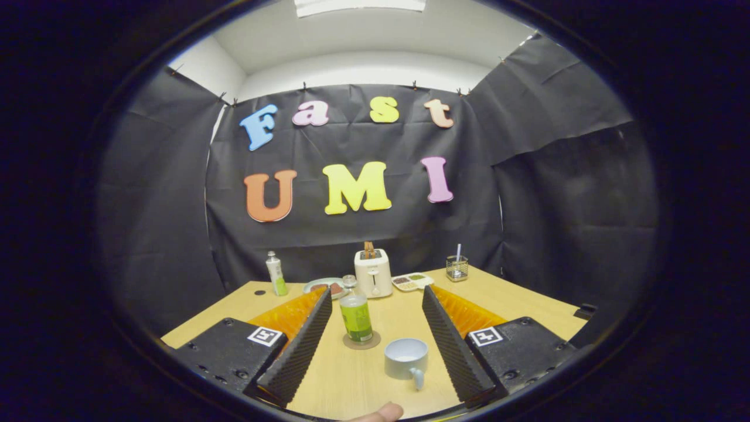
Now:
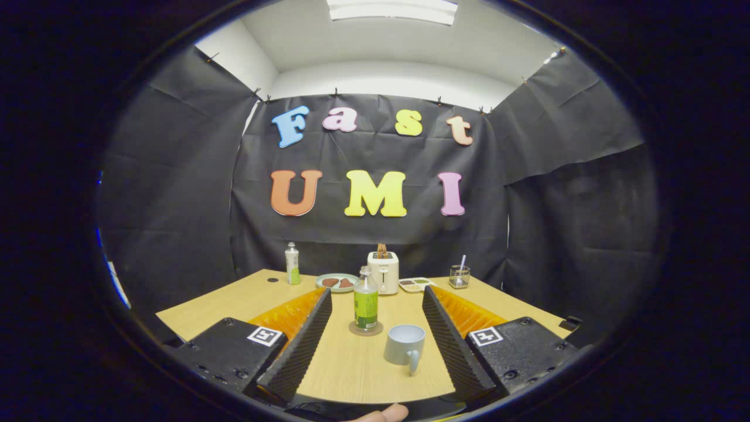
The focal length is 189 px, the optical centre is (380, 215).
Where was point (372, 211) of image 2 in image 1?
[355, 206]
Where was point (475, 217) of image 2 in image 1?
[465, 202]
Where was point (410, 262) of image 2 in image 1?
[402, 257]
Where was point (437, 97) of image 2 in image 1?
[412, 81]
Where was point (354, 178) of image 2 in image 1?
[331, 173]
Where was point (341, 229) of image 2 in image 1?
[324, 229]
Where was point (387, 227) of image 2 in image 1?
[372, 222]
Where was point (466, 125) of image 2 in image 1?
[445, 108]
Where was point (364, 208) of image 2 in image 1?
[345, 204]
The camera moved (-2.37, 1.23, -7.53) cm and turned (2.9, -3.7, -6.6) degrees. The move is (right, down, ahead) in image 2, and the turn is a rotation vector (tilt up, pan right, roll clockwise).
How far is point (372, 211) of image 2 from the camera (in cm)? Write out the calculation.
Same point in image 1: (355, 206)
Lens distortion: small
Corrected for the turn = (355, 206) rotated by (-2.9, 3.7, 6.6) degrees = (368, 213)
Disparity in x = 368 - 372 = -4 px, too small to triangulate
Depth: about 103.4 cm
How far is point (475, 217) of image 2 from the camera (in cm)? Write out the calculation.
Same point in image 1: (465, 202)
Lens distortion: too large to triangulate
Depth: about 108.5 cm
